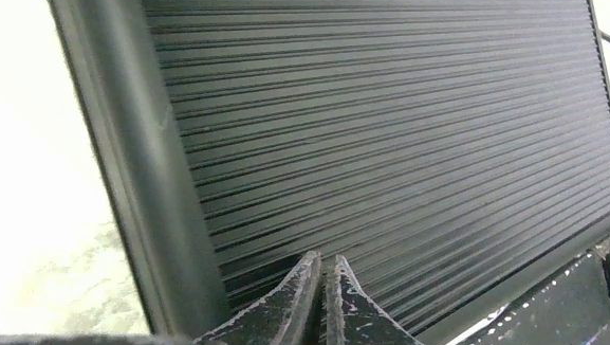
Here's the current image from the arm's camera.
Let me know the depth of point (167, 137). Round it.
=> 5 inches
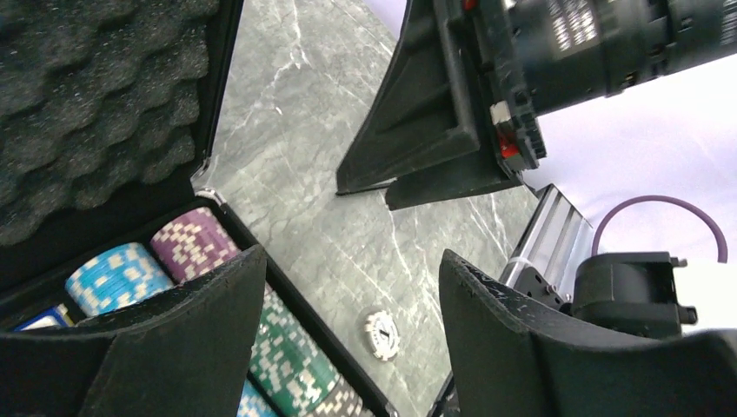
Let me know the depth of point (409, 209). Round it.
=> 15 inches
